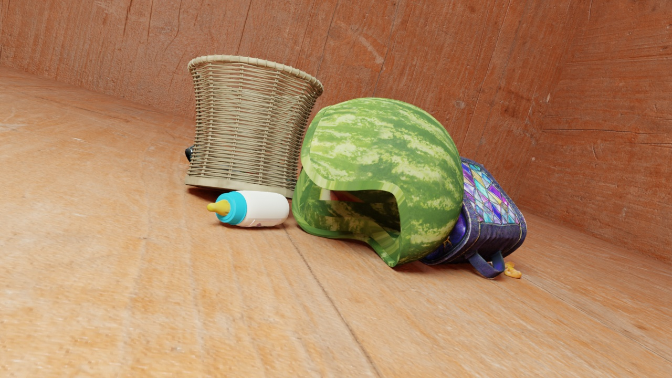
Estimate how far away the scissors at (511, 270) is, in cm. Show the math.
Edges: (502, 272), (521, 272)
Real size parallel to the image plane ≈ 3.6 cm
Size in the image = 521 - 502 = 19 px
Focal length ≈ 480 px
Distance = focal length · real size / size in the image = 480 · 3.6 / 19 = 90.9 cm
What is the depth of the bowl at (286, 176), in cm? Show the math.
Edges: (272, 176), (298, 176)
Real size parallel to the image plane ≈ 6.4 cm
Size in the image = 298 - 272 = 26 px
Distance = focal length · real size / size in the image = 480 · 6.4 / 26 = 118.2 cm
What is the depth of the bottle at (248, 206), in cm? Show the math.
Edges: (207, 208), (289, 209)
Real size parallel to the image plane ≈ 11.5 cm
Size in the image = √((289 - 207)² + (209 - 208)²) = 82 px
Distance = focal length · real size / size in the image = 480 · 11.5 / 82 = 67.3 cm
